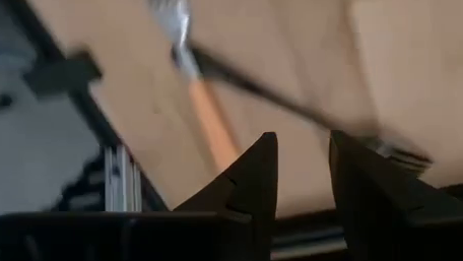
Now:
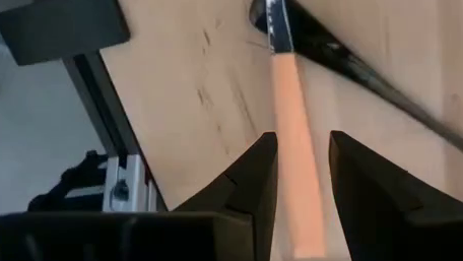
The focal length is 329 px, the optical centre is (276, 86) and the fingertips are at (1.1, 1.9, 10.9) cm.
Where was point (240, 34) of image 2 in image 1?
[169, 69]
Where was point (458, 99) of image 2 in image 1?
[312, 93]
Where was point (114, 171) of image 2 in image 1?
[109, 158]
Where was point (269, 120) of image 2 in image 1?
[196, 122]
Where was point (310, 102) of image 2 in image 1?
[221, 106]
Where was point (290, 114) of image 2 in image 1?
[210, 118]
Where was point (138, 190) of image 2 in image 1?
[126, 169]
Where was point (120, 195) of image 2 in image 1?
[115, 173]
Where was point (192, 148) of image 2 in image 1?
[157, 141]
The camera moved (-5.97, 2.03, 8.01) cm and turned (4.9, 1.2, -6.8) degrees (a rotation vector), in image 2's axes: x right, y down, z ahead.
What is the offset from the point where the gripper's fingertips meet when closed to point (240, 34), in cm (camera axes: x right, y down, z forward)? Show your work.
In image 1: (169, 69)
Lens distortion: small
Corrected for the turn = (169, 69) rotated by (-4.9, -1.2, 6.8) degrees = (163, 84)
Disparity in x = 163 − 240 = -77 px
Pixels from centre = 163 − 276 = -113 px
Depth = (focal length × move right − pixels from centre × move ahead) / disparity = (329 × (-5.97) − (-113) × 8.01) / (-77) = (-1964.13 − (-905.13)) / (-77) = -1059 / (-77) = 13.8 cm
Right of the camera = (x − centre x) × depth / focal length = (240 − 276) × 13.8 / 329 = -1.5 cm
Down from the camera = (y − centre y) × depth / focal length = (34 − 86) × 13.8 / 329 = -2.2 cm
From the fingertips = (right, down, depth) − fingertips = (-1.5, -2.2, 13.8) − (1.1, 1.9, 10.9) = (-2.6, -4.1, 2.9) cm
Would closing now pinch that exact spot? no
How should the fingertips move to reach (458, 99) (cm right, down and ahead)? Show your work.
In image 1: (312, 93)
Lens distortion: small
Corrected for the turn = (312, 93) rotated by (-4.9, -1.2, 6.8) degrees = (302, 125)
Disparity in x = 302 − 458 = -156 px
Pixels from centre = 302 − 276 = 26 px
Depth = (focal length × move right − pixels from centre × move ahead) / disparity = (329 × (-5.97) − 26 × 8.01) / (-156) = (-1964.13 − 208.26) / (-156) = -2172.39 / (-156) = 13.9 cm
Right of the camera = (x − centre x) × depth / focal length = (458 − 276) × 13.9 / 329 = 7.7 cm
Down from the camera = (y − centre y) × depth / focal length = (99 − 86) × 13.9 / 329 = 0.5 cm
From the fingertips = (right, down, depth) − fingertips = (7.7, 0.5, 13.9) − (1.1, 1.9, 10.9) = (6.6, -1.4, 3.0) cm
Would closing now pinch that exact spot? no
